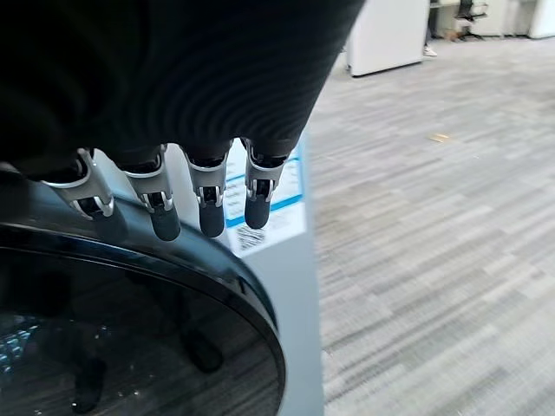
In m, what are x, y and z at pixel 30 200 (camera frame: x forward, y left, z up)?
(0.101, 0.086, 0.007)

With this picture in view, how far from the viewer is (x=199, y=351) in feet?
0.421

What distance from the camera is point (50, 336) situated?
0.447 feet

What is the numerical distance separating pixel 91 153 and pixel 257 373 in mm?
133

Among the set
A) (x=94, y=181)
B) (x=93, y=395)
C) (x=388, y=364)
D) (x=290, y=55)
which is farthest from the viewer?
(x=388, y=364)

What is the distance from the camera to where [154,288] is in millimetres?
117

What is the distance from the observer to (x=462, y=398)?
503mm

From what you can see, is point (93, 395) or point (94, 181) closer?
point (94, 181)

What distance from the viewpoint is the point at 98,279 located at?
129 mm

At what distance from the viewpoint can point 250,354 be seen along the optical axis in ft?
0.461

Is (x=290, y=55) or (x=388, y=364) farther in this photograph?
(x=388, y=364)

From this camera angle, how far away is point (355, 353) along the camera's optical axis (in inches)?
23.45

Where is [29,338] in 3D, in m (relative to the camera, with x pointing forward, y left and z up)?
(0.133, 0.115, -0.057)

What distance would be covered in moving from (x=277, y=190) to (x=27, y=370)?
0.605ft

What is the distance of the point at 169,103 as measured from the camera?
0.170 feet

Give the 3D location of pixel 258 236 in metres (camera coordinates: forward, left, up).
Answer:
(0.224, 0.005, -0.012)

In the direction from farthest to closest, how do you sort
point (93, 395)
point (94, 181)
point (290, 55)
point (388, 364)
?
point (388, 364) → point (93, 395) → point (94, 181) → point (290, 55)

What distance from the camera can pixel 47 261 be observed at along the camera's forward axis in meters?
0.116

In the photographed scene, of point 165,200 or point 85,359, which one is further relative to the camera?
point 85,359

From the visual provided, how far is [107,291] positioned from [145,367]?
0.214 ft

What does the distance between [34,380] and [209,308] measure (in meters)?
0.121

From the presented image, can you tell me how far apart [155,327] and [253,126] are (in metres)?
0.130

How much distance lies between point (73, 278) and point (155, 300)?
0.040m
